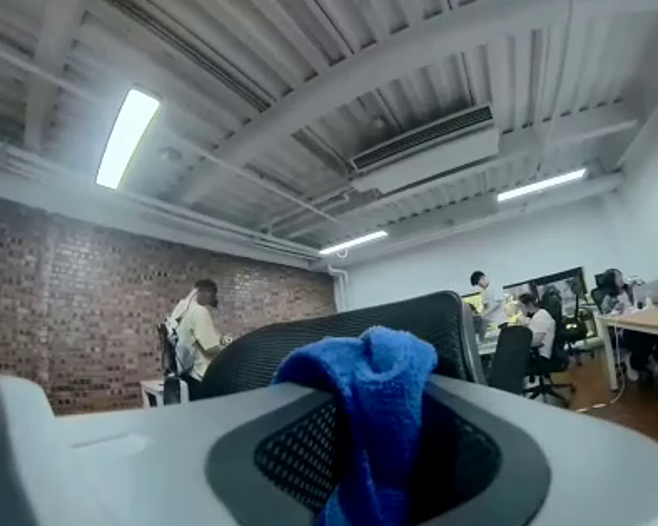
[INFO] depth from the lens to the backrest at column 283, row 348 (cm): 31
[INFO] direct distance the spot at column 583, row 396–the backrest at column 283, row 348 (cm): 291
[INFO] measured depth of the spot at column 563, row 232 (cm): 296
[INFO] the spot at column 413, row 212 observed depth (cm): 428
